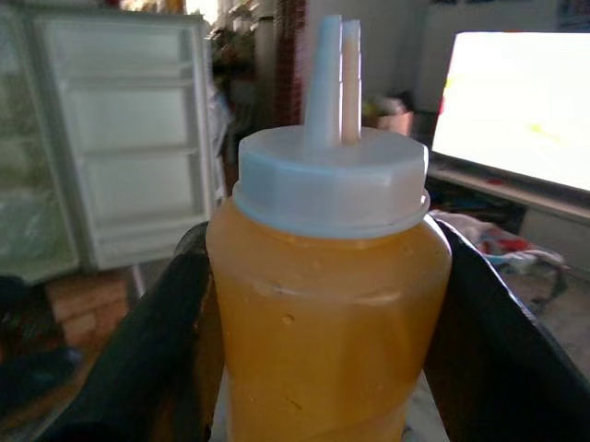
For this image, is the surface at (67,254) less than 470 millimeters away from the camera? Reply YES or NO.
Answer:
NO
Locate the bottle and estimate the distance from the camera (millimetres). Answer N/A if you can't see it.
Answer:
(326,303), 59 millimeters
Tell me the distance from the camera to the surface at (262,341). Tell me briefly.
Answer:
67 millimeters or so.
